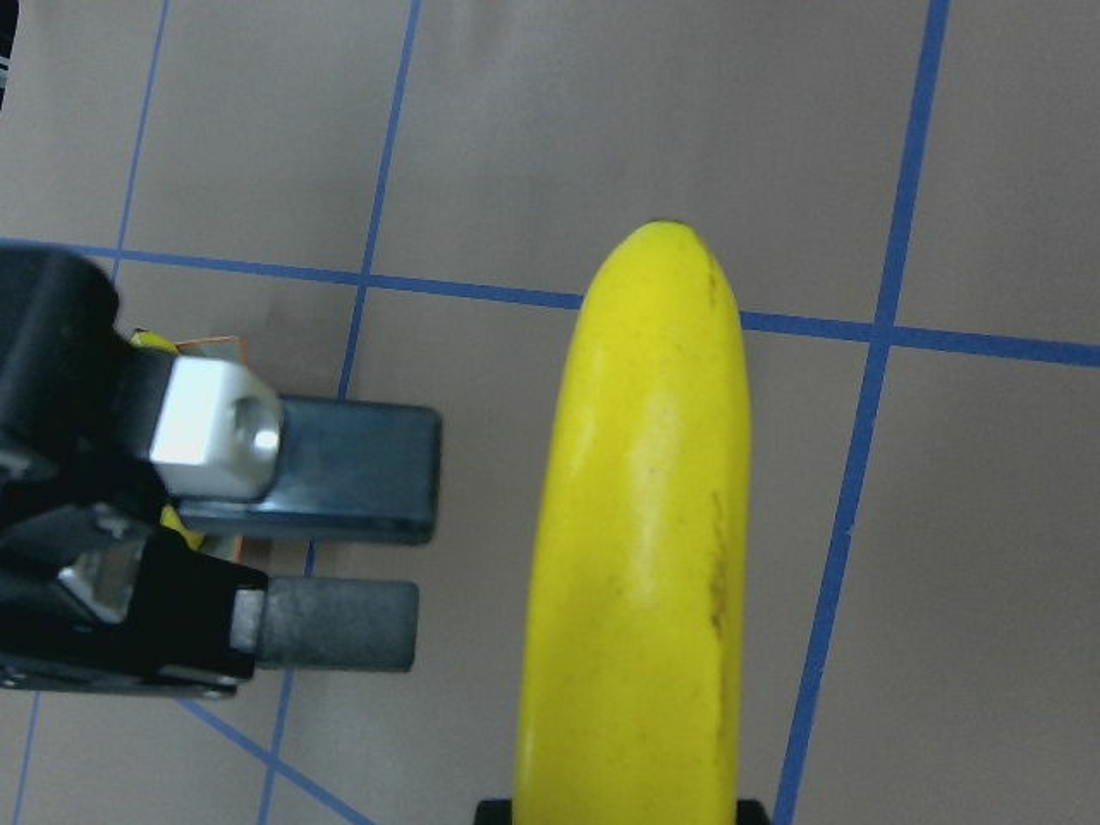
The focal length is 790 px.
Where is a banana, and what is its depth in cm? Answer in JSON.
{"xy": [631, 660], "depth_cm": 12.4}
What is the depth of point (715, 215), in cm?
47.3
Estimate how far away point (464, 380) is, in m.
0.572
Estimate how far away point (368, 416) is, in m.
0.175
